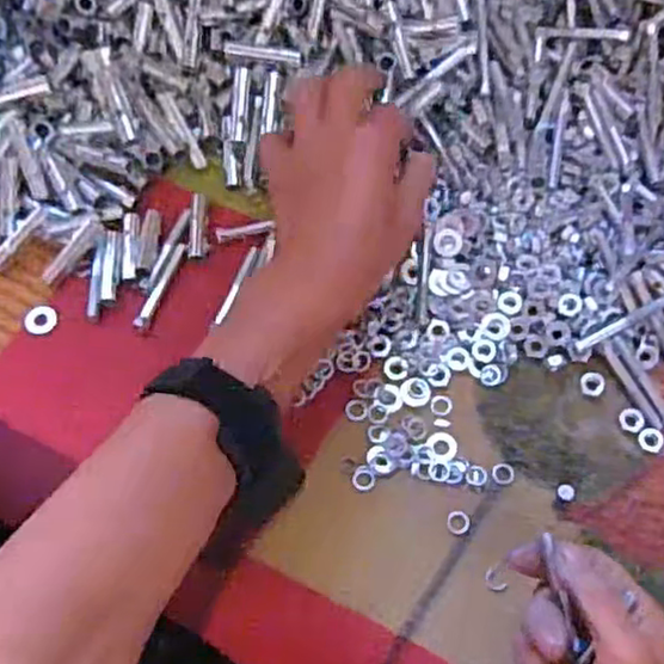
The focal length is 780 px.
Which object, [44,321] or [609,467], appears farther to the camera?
[44,321]

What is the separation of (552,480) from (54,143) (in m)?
0.338

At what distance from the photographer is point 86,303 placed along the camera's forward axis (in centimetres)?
45.4

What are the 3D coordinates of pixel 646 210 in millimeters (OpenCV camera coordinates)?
(179, -68, 439)

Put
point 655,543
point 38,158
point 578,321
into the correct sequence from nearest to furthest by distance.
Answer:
1. point 655,543
2. point 578,321
3. point 38,158

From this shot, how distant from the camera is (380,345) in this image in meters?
0.436

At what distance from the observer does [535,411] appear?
42.0cm

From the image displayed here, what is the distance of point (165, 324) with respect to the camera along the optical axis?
44.3 cm

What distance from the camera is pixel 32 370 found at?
1.449 feet

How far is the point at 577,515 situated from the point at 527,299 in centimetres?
12.4

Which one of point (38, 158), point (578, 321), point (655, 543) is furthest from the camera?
point (38, 158)

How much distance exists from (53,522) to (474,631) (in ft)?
0.678

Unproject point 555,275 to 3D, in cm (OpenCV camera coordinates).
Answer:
(12.7, -3.1, 43.9)

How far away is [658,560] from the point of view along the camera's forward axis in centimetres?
37.9

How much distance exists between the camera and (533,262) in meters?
0.442

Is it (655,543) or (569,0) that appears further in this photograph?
(569,0)

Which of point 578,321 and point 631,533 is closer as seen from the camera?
point 631,533

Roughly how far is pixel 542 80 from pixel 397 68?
0.290 ft

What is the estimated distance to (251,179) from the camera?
1.552 ft

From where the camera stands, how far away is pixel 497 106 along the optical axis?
0.462m

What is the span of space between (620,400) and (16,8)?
40.7 centimetres

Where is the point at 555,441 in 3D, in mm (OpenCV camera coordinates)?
(123, 60, 412)

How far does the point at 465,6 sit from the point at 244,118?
14.5 centimetres
